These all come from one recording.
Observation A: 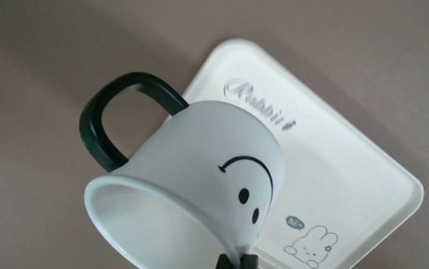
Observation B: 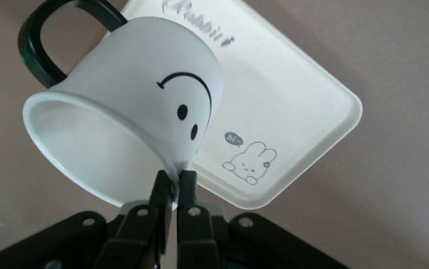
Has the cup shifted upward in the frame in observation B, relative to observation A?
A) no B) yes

B

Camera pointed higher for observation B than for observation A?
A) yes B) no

B

